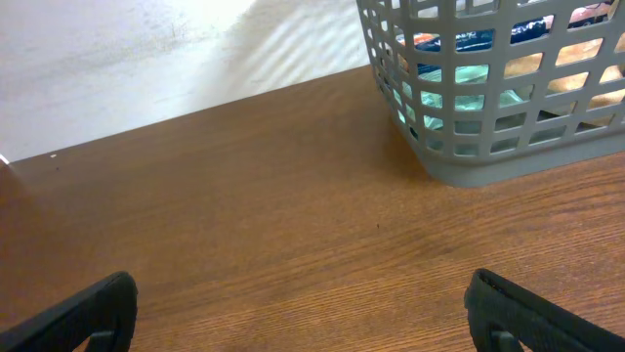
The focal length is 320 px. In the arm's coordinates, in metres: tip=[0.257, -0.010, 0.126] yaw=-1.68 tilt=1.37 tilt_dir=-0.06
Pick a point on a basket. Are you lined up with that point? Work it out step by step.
Basket: pixel (504, 98)
Spot straight below the gripper: below the image
Offset right in the image ~ 0.136 m
Offset up in the image ~ 0.169 m
Image right, in the arm's axes = (cos(yaw), sin(yaw)) = (cos(-1.68), sin(-1.68)) = (-0.109, -0.994)
Image up, in the arm's axes = (-sin(yaw), cos(yaw)) = (0.994, -0.109)
Move = offset right * image right + offset up * image up = 0.136 * (-0.109, -0.994) + 0.169 * (0.994, -0.109) = (0.153, -0.154) m
Goal = tip + move = (0.257, -0.010) + (0.153, -0.154) = (0.410, -0.164) m
Length of the move = sqrt(0.153**2 + (-0.154)**2) = 0.217 m
Lined up (within 0.02 m)? 0.217 >= 0.02, so no
